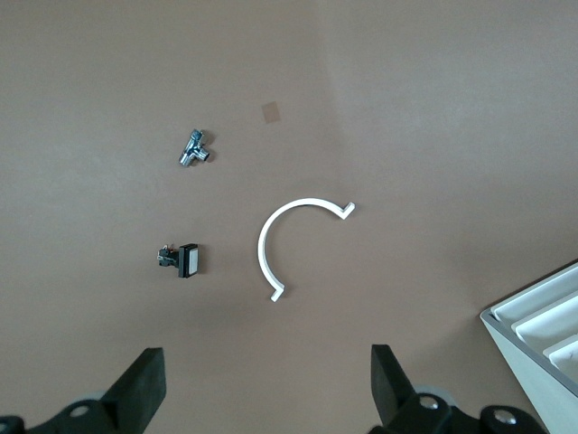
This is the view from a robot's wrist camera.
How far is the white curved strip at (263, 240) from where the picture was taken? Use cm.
54.9 centimeters
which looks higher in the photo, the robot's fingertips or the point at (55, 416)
The robot's fingertips
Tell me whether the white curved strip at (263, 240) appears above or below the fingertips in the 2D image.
Above
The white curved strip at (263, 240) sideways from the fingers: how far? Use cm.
Left 3.5 centimeters
